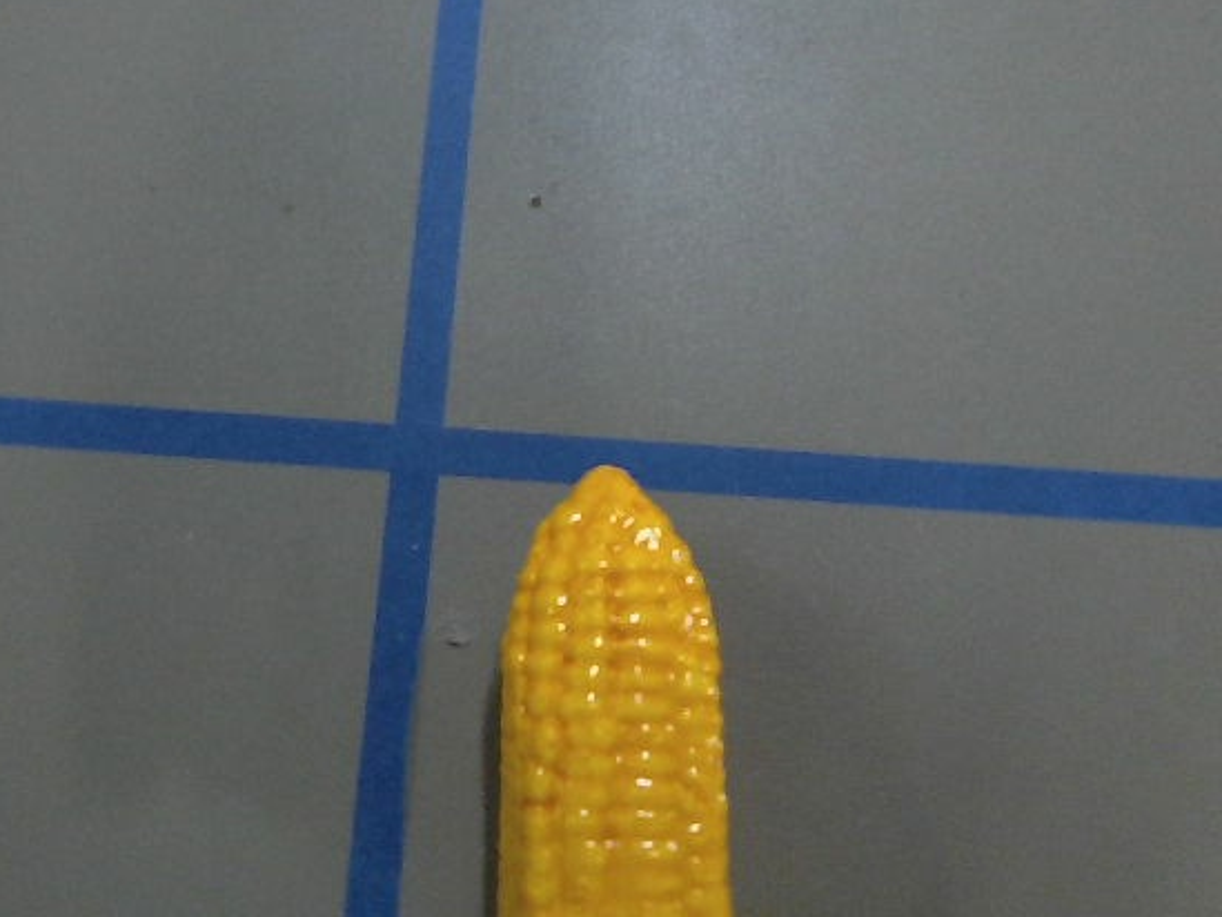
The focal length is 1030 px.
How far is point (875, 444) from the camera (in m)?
0.21
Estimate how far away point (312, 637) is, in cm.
20.2
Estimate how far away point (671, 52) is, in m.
0.23
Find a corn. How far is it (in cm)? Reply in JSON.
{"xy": [611, 715], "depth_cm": 16.3}
